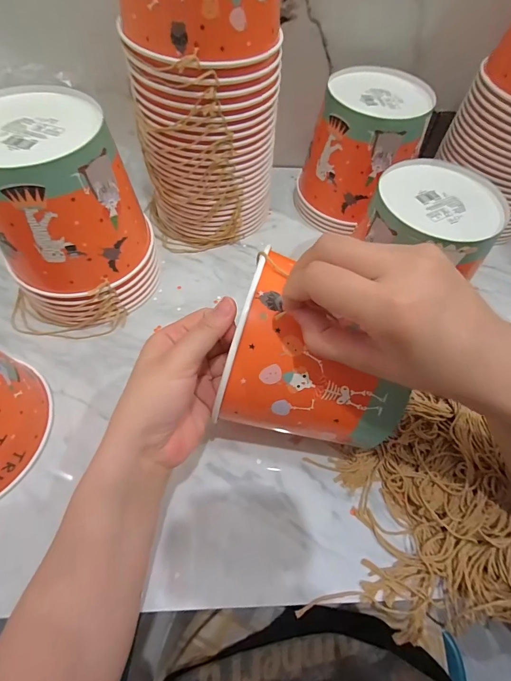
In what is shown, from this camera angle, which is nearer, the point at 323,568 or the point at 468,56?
the point at 323,568

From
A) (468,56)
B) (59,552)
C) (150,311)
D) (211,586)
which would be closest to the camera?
(59,552)

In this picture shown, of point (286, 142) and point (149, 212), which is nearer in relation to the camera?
point (149, 212)

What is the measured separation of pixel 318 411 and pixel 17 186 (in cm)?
29.6

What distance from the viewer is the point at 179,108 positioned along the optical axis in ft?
1.127

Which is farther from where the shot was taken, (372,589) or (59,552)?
(372,589)

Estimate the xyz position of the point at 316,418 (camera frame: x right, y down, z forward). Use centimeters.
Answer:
(4.6, 6.0, 26.6)

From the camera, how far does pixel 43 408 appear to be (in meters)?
0.346

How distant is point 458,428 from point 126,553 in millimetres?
289

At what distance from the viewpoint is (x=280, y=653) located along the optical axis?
368mm

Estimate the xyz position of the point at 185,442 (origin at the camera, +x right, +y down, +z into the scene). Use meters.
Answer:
(-0.050, 0.073, 0.248)

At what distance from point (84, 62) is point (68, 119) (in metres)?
0.290

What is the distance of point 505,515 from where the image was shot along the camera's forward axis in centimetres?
28.7

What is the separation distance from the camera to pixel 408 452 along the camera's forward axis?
32.8 cm

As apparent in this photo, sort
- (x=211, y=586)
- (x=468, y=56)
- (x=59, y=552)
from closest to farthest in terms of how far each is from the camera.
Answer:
1. (x=59, y=552)
2. (x=211, y=586)
3. (x=468, y=56)

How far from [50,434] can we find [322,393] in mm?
274

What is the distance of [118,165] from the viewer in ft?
1.089

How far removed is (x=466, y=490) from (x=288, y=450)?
15.7 centimetres

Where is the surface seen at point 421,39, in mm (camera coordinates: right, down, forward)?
(217, -392, 452)

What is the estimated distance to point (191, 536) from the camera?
1.001 feet

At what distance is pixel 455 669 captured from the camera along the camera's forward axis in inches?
19.37

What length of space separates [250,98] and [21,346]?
366 mm

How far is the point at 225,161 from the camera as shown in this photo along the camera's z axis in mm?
388
